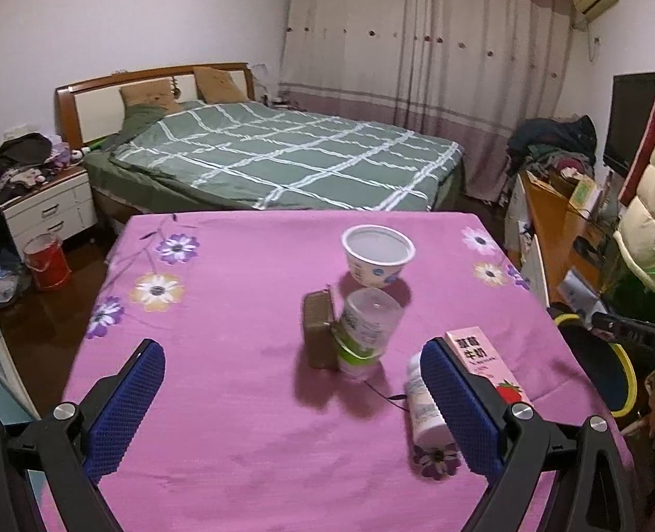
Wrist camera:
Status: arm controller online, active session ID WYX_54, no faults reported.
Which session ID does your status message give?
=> The active session ID is WYX_54.
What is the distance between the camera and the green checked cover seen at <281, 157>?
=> 1.43 meters.
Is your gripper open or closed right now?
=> It is open.
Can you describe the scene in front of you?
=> I'm in a bedroom, facing a table covered with a pink flowered cloth that holds two cups, a white bottle, a pink box and a small brownish item. Behind it is a bed with a green and white cover in front of long curtains. There is a nightstand on the left and a cluttered wooden surface with a dark screen above it on the right.
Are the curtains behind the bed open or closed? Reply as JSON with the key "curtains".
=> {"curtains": "closed"}
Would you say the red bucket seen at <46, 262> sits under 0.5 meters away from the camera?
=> No.
